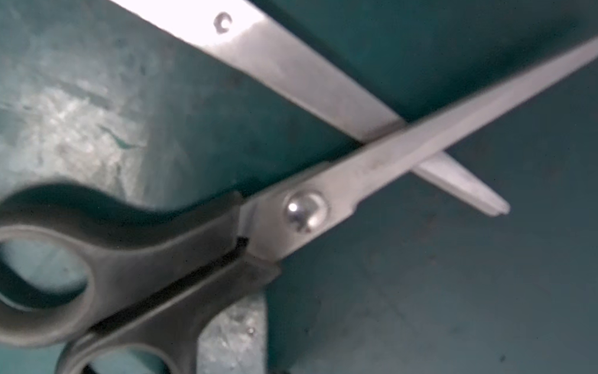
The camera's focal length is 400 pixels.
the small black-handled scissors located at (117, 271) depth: 8 cm
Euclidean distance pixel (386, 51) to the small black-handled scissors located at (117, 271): 7 cm
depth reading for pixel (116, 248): 8 cm
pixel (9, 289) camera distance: 8 cm
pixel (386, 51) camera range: 8 cm
